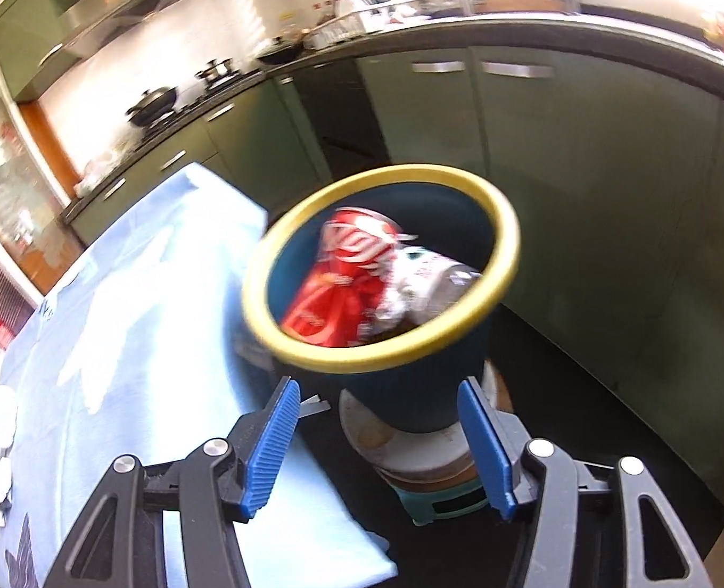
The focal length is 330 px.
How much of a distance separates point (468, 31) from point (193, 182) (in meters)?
0.481

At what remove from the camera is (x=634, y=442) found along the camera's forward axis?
0.510 meters

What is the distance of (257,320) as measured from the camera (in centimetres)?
23.9

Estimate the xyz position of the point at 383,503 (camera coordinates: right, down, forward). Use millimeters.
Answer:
(46, 494, 658)

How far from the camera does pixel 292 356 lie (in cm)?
20.6

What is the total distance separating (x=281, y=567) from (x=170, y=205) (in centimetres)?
44.3

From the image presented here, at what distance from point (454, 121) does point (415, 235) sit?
374 millimetres

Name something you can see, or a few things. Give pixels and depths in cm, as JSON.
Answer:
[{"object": "crumpled wrapper", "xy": [424, 280], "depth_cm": 25.8}, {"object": "bin", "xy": [509, 253], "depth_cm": 20.1}, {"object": "red can", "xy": [344, 285], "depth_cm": 23.5}]

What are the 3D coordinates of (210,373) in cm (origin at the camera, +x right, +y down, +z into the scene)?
(-10.8, 5.5, 20.8)

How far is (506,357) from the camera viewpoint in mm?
801

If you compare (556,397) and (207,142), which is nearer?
(556,397)

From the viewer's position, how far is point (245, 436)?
8.1cm

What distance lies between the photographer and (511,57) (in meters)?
0.351

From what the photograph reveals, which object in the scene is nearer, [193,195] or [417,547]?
[193,195]

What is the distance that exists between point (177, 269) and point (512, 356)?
802 mm

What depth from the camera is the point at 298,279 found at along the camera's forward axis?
341mm

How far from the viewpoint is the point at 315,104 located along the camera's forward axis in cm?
110.4

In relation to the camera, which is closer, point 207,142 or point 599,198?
point 599,198
